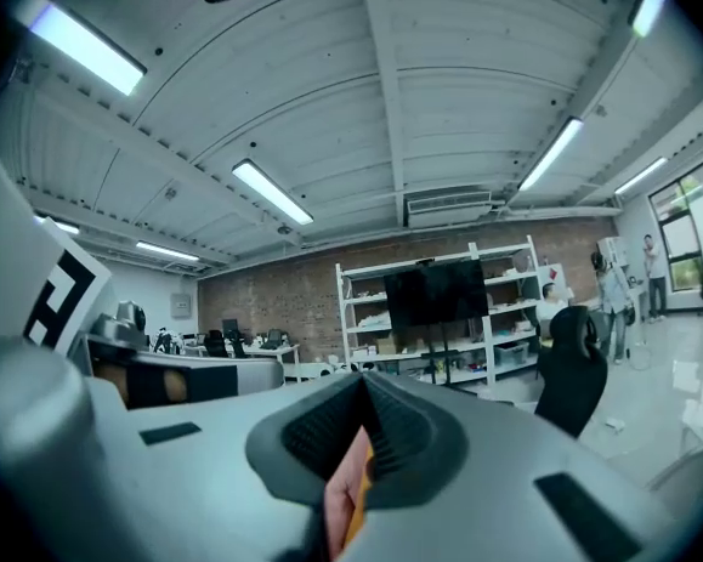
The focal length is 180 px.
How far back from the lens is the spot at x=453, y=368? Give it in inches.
93.0 inches from the camera.
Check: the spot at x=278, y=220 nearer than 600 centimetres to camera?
yes
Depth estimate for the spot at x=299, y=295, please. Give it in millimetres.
Roughly 3578 millimetres.
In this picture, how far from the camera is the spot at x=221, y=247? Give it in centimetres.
About 354.1 centimetres.
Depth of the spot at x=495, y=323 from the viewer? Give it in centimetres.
I'd say 248.6 centimetres.
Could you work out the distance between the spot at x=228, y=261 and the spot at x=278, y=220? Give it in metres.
That's roughly 2.091 metres.
